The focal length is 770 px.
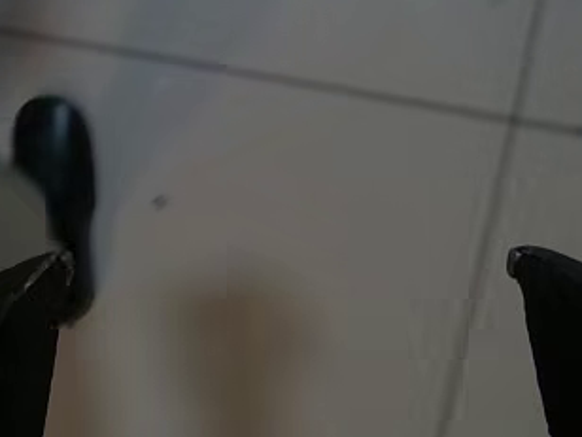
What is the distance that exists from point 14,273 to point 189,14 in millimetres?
520

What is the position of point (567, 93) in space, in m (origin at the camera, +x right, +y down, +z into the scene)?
(0.227, -0.104, 0.640)

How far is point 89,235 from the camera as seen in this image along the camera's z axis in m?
0.621

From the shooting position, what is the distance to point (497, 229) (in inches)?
25.93

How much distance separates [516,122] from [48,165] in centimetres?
38.3

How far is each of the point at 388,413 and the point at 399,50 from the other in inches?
12.16

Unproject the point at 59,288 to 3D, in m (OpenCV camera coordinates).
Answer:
(-0.034, 0.010, 0.111)

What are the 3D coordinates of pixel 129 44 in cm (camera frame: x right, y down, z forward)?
(-12.9, -13.9, 59.0)

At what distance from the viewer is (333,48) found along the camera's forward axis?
0.605 m

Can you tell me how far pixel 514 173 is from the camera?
0.652 meters

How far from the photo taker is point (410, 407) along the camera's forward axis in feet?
2.243

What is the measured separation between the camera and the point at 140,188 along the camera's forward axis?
0.616m

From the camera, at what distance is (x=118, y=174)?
2.006 ft

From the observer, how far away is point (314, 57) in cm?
60.6

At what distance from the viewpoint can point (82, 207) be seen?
607 mm
